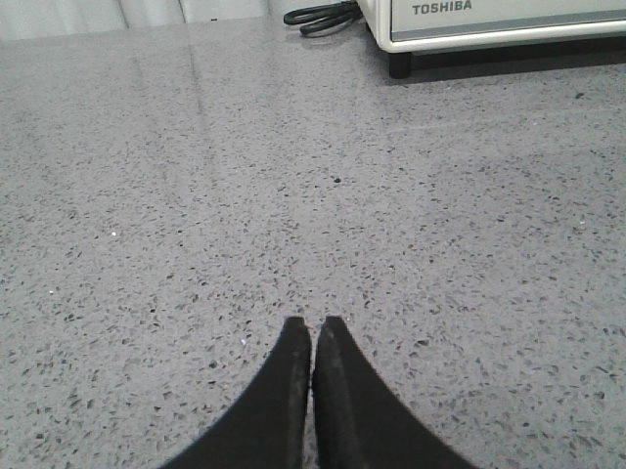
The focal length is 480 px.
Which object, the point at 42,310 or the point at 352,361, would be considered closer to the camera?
the point at 352,361

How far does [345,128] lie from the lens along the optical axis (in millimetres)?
321

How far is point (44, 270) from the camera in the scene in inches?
8.90

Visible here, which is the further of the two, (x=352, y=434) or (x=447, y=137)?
(x=447, y=137)

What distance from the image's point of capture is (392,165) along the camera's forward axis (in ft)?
0.901

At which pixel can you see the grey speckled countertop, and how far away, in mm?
(245,195), 263 mm

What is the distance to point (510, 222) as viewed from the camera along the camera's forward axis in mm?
223

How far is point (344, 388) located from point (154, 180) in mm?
234

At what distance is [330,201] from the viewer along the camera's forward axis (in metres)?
0.251

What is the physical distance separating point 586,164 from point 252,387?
0.779 ft

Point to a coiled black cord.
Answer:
(323, 16)

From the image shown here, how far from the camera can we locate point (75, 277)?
21.9 centimetres

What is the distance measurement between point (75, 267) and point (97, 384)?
74mm

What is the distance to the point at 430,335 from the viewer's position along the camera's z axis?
0.572 ft

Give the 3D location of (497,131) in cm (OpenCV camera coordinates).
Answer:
(11.1, -5.1, 29.4)

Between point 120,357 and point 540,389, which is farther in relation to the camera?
point 120,357

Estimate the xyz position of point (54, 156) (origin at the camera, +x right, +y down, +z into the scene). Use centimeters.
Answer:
(-17.4, -3.9, 32.6)

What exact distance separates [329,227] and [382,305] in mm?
57

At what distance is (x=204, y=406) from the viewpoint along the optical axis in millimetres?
159
